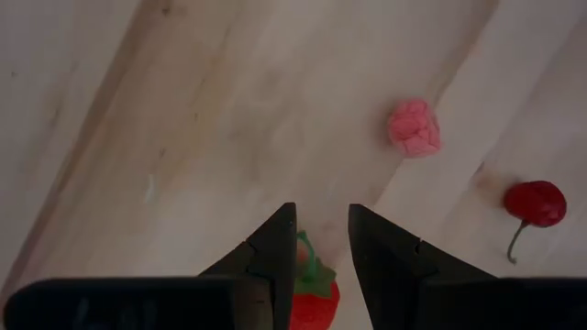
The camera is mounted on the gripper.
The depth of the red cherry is 0.169 metres.
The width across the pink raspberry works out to 0.027 metres.
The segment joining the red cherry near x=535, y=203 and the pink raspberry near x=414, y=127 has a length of 0.093 metres.
